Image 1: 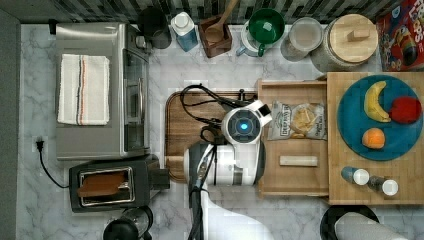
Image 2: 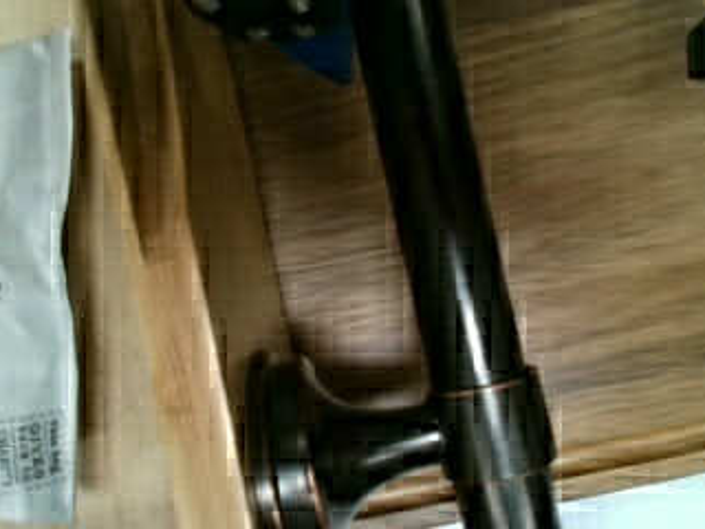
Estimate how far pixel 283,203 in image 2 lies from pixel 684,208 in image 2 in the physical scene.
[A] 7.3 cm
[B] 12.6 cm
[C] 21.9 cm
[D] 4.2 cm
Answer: [B] 12.6 cm
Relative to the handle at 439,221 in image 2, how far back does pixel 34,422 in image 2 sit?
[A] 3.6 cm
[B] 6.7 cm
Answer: [B] 6.7 cm
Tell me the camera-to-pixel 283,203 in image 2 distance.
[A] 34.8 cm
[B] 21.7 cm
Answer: [B] 21.7 cm
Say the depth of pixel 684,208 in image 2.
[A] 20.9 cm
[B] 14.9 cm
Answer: [A] 20.9 cm
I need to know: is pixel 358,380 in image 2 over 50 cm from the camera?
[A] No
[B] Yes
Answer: [A] No
